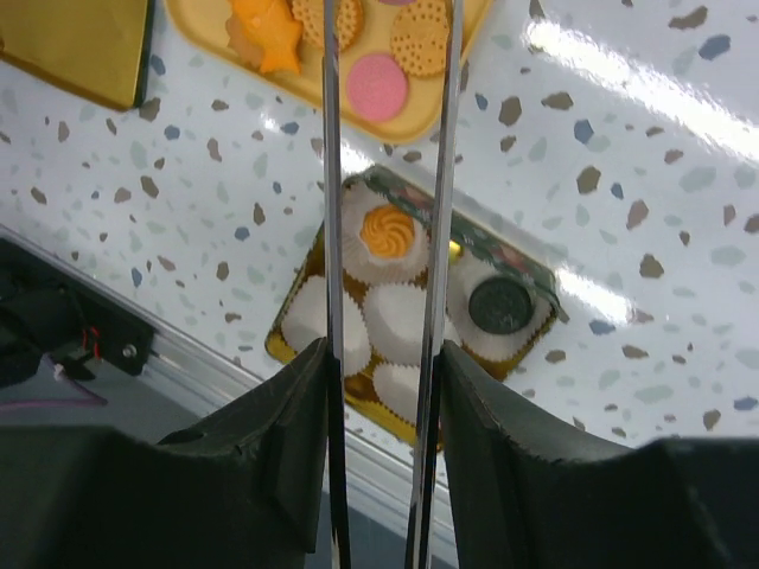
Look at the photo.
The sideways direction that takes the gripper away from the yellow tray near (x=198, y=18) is right.
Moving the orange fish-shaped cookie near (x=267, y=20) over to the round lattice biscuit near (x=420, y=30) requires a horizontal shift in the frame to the right.
